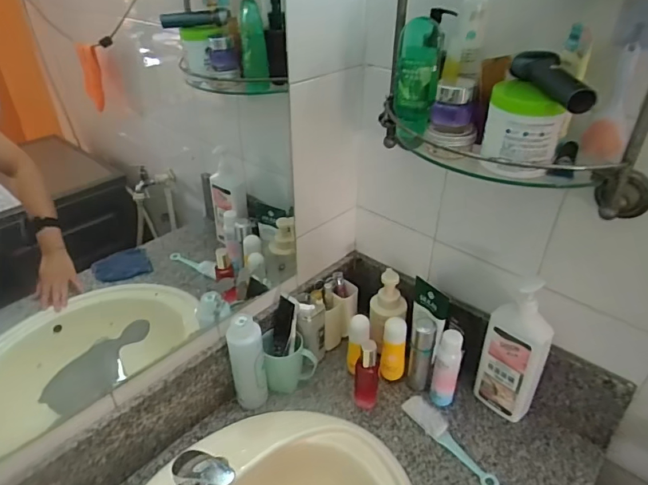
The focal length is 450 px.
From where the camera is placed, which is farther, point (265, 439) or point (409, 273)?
point (409, 273)

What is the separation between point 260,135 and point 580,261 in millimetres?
775

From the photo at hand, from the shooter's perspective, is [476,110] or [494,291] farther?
[494,291]

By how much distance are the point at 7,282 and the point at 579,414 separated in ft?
4.31

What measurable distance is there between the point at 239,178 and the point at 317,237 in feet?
1.20

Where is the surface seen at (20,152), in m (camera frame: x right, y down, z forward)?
(-0.723, -0.214, 1.074)

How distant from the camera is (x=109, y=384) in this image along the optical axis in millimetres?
678

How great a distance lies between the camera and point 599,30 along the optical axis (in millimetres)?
563

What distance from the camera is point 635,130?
0.52 m

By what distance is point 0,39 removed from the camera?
210.4 centimetres

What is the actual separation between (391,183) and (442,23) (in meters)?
0.34

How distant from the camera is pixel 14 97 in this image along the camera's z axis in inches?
91.66

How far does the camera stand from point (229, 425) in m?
0.85

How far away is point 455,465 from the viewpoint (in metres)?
0.77

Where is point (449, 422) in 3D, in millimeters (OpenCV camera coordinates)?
(232, 332, 829)

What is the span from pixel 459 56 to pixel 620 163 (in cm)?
24.6

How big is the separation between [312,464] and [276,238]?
1.625 feet

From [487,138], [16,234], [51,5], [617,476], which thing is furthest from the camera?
[51,5]

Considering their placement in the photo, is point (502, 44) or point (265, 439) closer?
point (502, 44)

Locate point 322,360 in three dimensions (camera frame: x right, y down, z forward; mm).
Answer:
(-3, 257, 978)

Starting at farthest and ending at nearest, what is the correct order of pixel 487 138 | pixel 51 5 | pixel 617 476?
pixel 51 5
pixel 617 476
pixel 487 138

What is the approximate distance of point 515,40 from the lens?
0.63m

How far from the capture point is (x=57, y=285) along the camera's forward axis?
1.09 meters
